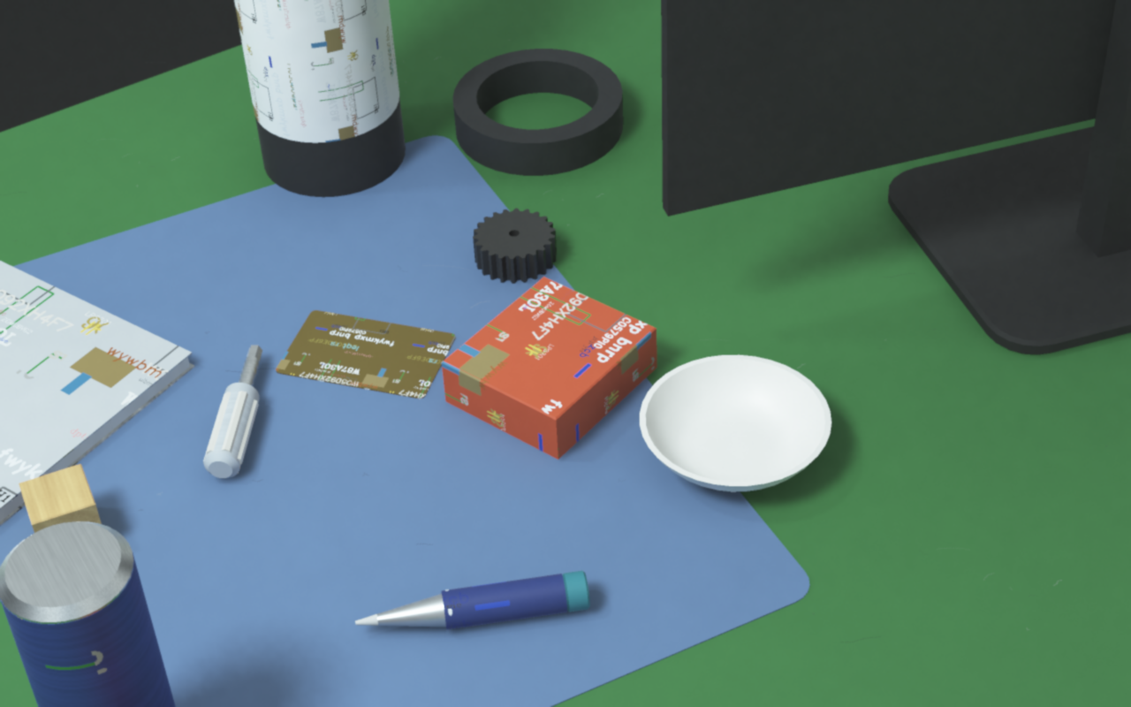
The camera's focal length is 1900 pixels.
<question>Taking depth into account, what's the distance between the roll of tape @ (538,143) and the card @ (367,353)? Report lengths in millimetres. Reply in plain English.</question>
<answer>Straight-line distance, the roll of tape @ (538,143) to the card @ (367,353): 187 mm.</answer>
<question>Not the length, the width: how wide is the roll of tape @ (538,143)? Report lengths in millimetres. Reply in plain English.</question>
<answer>To grasp the roll of tape @ (538,143), the gripper must open about 103 mm.</answer>
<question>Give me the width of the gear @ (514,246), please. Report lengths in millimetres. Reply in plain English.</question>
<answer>The gear @ (514,246) is roughly 46 mm across.</answer>
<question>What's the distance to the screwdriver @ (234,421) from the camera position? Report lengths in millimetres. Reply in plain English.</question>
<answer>From the lens, the screwdriver @ (234,421) is about 968 mm away.</answer>
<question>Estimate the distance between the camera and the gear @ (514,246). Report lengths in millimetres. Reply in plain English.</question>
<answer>The gear @ (514,246) appears at a camera distance of 1070 mm.</answer>
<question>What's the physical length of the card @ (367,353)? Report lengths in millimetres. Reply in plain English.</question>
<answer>From one end to the other, the card @ (367,353) is roughly 86 mm.</answer>
